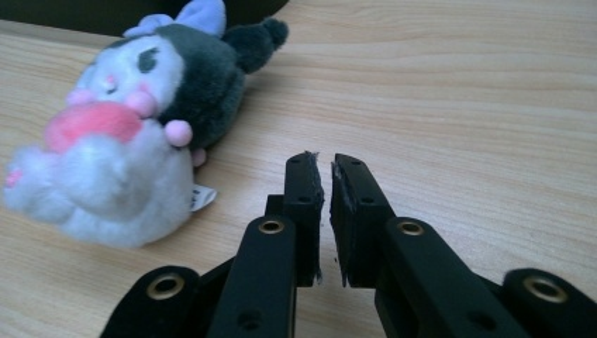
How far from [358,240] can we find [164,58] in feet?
0.32

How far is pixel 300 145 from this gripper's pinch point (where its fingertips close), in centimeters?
4.4

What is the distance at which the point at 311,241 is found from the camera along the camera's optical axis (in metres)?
0.08

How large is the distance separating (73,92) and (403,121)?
0.475 ft

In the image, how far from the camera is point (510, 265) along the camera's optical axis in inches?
4.59

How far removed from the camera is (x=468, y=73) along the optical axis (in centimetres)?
17.3

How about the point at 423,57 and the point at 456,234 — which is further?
the point at 423,57

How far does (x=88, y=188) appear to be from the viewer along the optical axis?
85mm

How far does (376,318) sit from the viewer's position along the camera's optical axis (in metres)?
0.11

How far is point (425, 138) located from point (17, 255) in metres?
0.19

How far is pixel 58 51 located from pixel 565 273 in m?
0.30

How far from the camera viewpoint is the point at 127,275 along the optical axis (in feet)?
0.40

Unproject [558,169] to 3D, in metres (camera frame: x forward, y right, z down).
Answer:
(0.138, 0.118, 0.000)

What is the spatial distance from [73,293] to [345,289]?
0.347 ft

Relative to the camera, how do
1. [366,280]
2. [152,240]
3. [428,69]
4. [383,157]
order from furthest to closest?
1. [428,69]
2. [383,157]
3. [152,240]
4. [366,280]

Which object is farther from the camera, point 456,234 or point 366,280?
point 456,234

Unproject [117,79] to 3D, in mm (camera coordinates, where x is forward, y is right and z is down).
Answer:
(116, -69, -34)

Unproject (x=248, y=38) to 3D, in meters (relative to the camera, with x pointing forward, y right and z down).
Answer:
(0.143, -0.023, -0.061)

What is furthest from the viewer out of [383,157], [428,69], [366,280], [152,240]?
[428,69]

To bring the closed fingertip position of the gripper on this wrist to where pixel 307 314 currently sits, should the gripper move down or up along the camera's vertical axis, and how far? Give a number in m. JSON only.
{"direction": "down", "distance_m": 0.046}

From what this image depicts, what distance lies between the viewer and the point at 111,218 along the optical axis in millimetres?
95

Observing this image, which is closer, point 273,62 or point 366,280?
point 366,280

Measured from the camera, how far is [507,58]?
0.18 m

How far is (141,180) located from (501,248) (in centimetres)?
13.5

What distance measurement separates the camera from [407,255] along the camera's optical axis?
0.06 m

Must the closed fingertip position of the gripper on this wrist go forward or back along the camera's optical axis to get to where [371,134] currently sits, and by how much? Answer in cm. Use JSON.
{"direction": "forward", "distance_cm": 4.1}

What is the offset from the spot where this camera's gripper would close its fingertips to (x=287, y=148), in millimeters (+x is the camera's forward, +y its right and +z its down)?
(39, -14, -16)
